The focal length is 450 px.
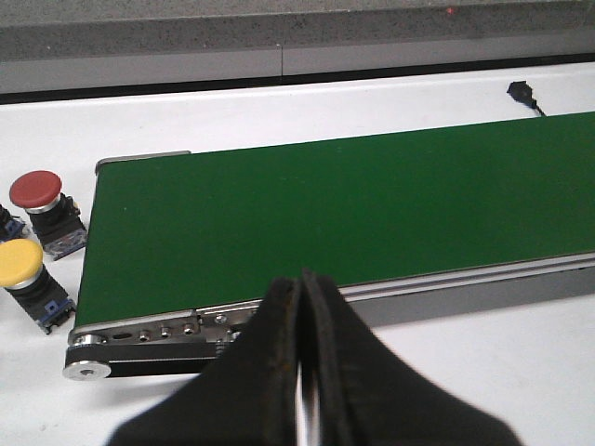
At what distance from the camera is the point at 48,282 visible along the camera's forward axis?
0.342 metres

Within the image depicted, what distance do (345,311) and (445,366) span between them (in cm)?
29.6

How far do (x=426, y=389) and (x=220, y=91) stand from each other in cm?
53.8

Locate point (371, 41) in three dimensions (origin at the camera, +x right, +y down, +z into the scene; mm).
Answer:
(88, -194, 551)

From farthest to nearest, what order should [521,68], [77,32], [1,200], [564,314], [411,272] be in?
1. [521,68]
2. [77,32]
3. [1,200]
4. [564,314]
5. [411,272]

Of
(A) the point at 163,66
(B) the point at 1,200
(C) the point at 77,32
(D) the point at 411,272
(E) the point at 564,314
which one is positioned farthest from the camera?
(A) the point at 163,66

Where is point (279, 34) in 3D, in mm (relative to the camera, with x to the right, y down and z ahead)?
(-22, -192, 525)

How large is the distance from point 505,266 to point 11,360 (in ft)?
1.232

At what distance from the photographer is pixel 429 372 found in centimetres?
34.9

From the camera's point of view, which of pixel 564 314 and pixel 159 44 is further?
pixel 159 44

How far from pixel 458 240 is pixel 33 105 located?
494 mm

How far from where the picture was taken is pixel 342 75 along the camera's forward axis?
0.593m

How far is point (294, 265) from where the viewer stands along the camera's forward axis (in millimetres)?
327

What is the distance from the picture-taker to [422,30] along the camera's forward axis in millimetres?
544

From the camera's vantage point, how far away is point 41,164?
0.478 meters

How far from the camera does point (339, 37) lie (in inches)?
21.28

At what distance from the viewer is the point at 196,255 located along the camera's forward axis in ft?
1.088

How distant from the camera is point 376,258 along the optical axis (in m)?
0.332

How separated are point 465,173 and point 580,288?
5.51 inches

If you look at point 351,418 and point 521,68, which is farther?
point 521,68

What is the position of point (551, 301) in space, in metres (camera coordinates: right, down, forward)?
(0.215, 0.084, 0.389)

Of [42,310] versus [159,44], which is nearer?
[42,310]

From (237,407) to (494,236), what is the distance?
0.324 metres
